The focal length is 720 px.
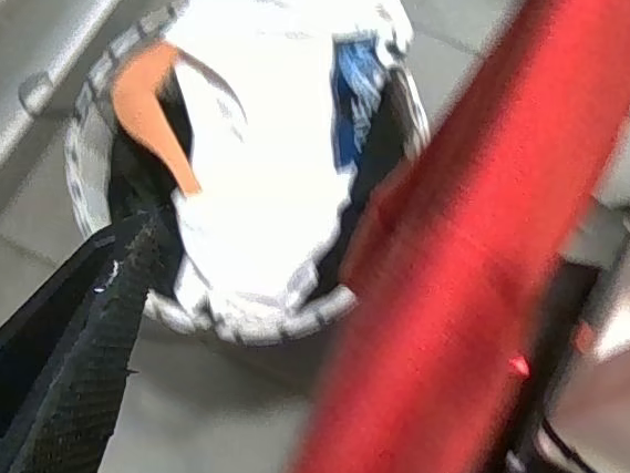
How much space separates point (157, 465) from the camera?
985 mm

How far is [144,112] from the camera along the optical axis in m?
0.760

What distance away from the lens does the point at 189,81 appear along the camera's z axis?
76.8 centimetres

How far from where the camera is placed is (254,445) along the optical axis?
989 millimetres

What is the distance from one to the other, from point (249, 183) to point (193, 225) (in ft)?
0.239

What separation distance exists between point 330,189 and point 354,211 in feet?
0.120

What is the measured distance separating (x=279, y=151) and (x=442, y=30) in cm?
54.6

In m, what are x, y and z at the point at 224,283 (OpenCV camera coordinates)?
(-0.091, 0.048, 0.738)

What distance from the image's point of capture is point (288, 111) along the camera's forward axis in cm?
74.8

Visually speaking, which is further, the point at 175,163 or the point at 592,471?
the point at 175,163

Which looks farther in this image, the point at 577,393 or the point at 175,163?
the point at 175,163

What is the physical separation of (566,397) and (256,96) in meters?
0.428

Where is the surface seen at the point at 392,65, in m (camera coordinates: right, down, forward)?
(0.078, -0.168, 0.716)

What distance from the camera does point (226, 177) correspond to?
75.8cm

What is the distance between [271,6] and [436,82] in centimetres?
47.5

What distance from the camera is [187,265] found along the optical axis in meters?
0.739

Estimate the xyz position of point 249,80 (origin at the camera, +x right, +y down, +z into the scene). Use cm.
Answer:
(-6.5, -15.9, 74.8)

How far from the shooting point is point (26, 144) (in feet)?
3.520

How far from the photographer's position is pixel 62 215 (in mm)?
1096

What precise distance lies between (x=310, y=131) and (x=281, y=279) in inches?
6.15
